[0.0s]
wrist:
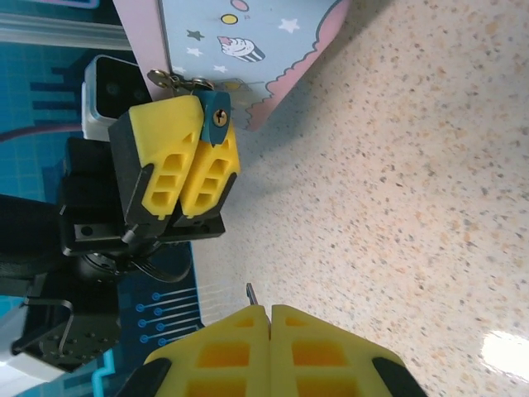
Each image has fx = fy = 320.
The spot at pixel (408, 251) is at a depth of 17.2 cm.
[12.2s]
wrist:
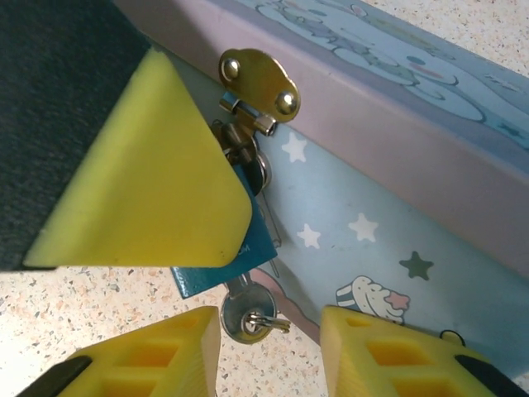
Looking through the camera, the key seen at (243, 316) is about 8.0 cm away.
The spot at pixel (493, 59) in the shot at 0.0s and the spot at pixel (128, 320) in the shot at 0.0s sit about 81.7 cm from each other.
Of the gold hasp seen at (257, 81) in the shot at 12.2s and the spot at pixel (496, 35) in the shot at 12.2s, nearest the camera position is the gold hasp seen at (257, 81) in the shot at 12.2s.
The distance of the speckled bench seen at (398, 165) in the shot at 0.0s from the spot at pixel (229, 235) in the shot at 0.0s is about 32.6 cm.
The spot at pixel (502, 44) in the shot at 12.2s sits 26.3 cm from the camera.
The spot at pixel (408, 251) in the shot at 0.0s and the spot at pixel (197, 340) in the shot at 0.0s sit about 13.7 cm from each other.
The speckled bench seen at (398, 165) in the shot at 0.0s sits 17.2 cm from the camera.
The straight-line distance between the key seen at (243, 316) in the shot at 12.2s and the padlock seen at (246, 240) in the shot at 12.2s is 2.0 cm.
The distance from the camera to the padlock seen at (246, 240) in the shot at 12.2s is 7.5 cm.
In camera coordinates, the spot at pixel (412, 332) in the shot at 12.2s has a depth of 7.2 cm.
